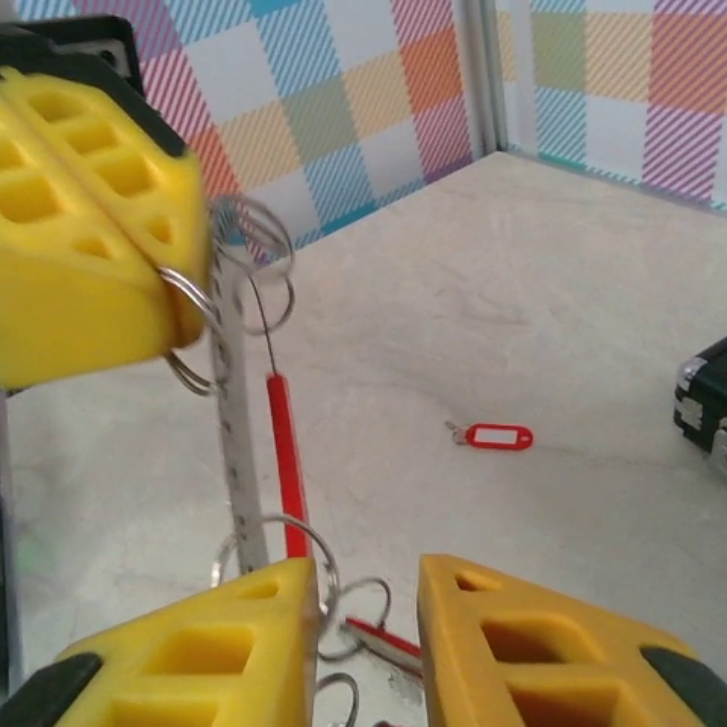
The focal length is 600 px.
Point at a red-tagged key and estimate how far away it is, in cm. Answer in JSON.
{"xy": [517, 438], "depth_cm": 43.4}
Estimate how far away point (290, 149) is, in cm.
75.1
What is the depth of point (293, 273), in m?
0.712
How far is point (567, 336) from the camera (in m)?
0.507
